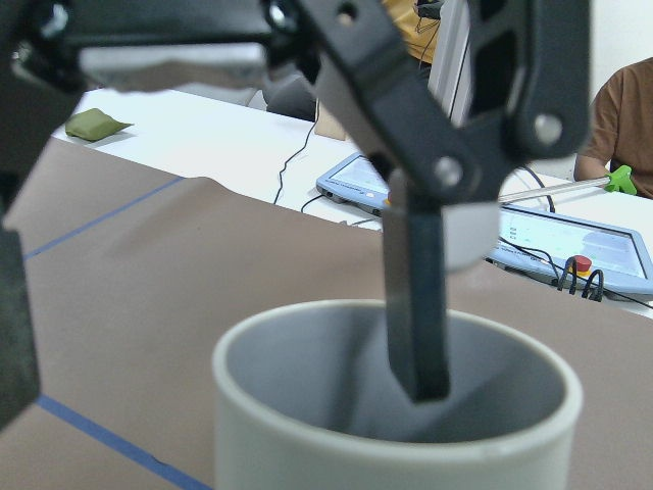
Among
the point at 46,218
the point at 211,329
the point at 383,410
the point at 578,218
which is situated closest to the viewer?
the point at 383,410

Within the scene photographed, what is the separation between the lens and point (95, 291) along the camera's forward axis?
0.50m

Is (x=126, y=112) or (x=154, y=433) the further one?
(x=126, y=112)

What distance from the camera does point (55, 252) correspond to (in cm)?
55.6

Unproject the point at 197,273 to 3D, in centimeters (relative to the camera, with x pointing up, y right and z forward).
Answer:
(-3.4, -15.0, 54.5)

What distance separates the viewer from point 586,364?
47.1 cm

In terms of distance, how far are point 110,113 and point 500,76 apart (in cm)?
138.5

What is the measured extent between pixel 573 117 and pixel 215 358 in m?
0.10

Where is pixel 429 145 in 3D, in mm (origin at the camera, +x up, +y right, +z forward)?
(19, 20, 93)

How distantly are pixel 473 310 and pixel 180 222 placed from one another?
1.294 feet

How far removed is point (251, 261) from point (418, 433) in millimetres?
440

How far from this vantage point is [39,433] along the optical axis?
14.02 inches

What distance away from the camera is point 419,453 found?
3.35 inches

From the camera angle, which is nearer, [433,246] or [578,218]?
[433,246]

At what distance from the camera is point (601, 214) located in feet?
3.31

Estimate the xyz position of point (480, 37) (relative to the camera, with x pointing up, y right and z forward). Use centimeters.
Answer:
(4.7, 3.5, 10.7)

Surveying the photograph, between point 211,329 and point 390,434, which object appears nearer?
point 390,434

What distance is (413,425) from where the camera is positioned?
15.3 cm

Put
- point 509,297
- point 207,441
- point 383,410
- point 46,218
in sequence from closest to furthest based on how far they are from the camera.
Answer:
1. point 383,410
2. point 207,441
3. point 509,297
4. point 46,218

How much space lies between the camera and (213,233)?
24.45 inches

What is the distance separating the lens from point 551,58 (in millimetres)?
94

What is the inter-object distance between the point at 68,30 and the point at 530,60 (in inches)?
3.36

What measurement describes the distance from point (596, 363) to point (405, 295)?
0.46 meters
